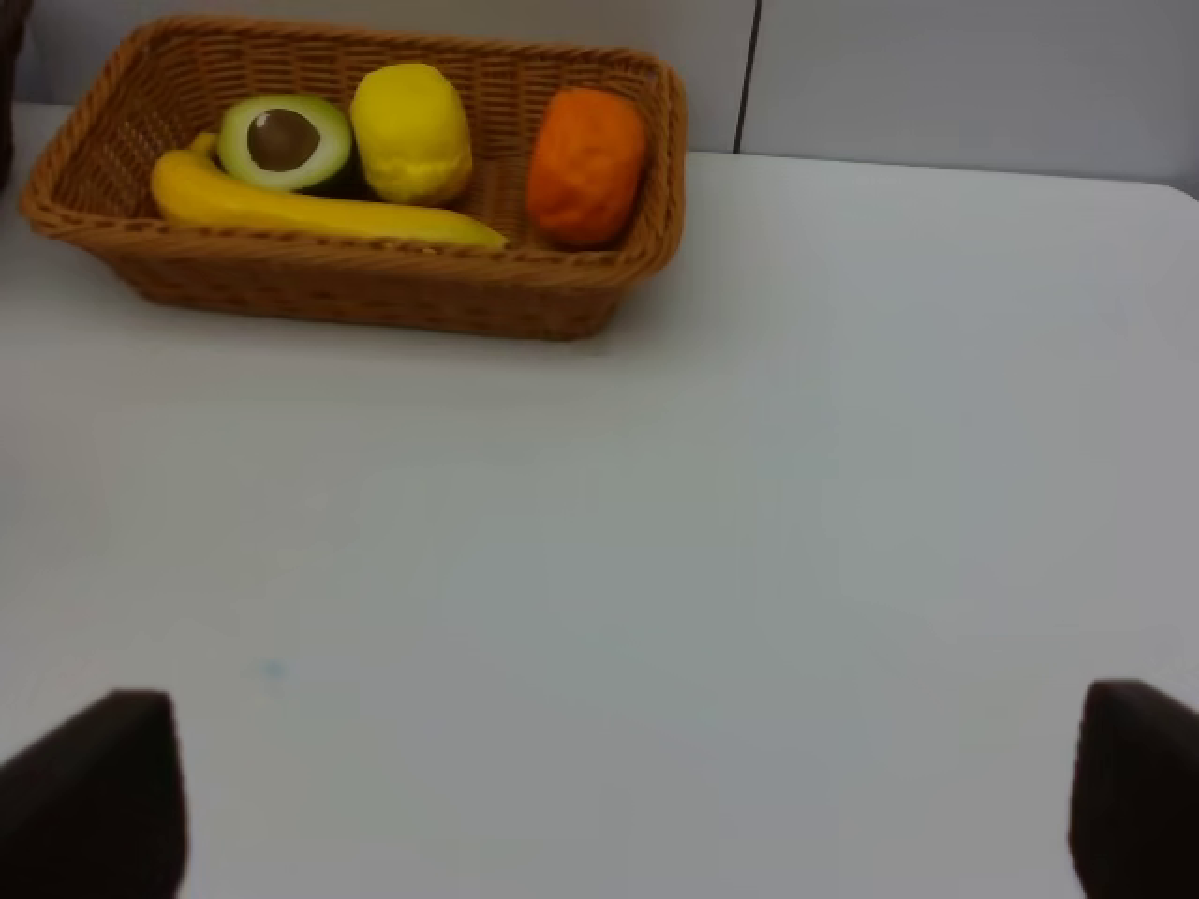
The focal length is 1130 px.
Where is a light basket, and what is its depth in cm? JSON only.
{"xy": [358, 302], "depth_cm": 53.5}
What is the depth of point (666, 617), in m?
0.450
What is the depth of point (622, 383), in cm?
54.2
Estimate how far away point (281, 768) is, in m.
0.399
